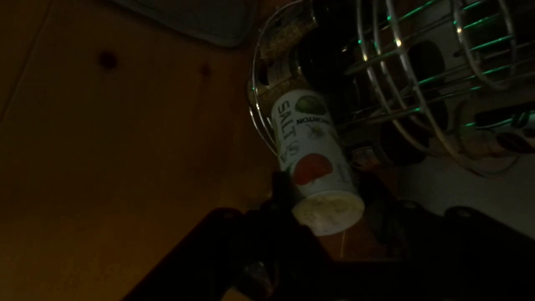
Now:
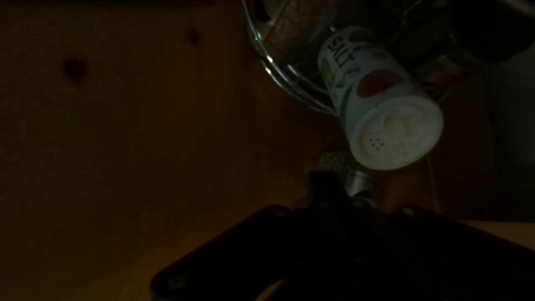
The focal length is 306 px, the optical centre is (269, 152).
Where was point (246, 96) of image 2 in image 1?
[228, 128]
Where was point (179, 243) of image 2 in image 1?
[137, 223]
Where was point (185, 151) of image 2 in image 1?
[168, 152]
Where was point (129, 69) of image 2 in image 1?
[149, 76]
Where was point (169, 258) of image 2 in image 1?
[124, 232]
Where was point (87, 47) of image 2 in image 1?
[123, 48]
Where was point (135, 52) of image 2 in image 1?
[158, 66]
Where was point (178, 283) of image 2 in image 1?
on the gripper
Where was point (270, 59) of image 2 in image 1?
[257, 107]
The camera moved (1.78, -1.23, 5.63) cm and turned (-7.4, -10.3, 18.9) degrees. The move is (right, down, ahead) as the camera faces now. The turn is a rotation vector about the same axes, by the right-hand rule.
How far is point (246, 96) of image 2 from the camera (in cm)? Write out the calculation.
Same point in image 1: (228, 128)
Lens distortion: small
With the camera's turn undone = (228, 128) rotated by (7.4, 10.3, -18.9) degrees = (270, 94)
Shift in x = 270 − 246 = 24 px
Pixels from centre = 270 − 269 = 1 px
Depth = (focal length × move right − pixels from centre × move ahead) ÷ shift = (306 × 1.78 − 1 × 5.63) ÷ 24 = (544.68 − 5.63) ÷ 24 = 539.05 ÷ 24 = 22.5 cm
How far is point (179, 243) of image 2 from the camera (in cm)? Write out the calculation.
Same point in image 1: (137, 223)
Lens distortion: small
With the camera's turn undone = (137, 223) rotated by (7.4, 10.3, -18.9) degrees = (221, 207)
Shift in x = 221 − 179 = 42 px
Pixels from centre = 221 − 269 = -48 px
Depth = (focal length × move right − pixels from centre × move ahead) ÷ shift = (306 × 1.78 − (-48) × 5.63) ÷ 42 = (544.68 − (-270.24)) ÷ 42 = 814.92 ÷ 42 = 19.4 cm
